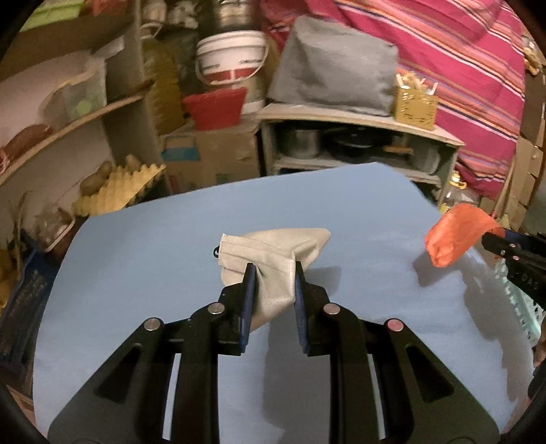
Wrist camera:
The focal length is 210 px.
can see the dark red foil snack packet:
false
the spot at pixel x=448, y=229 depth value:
150 mm
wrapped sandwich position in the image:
not in this picture
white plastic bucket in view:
true
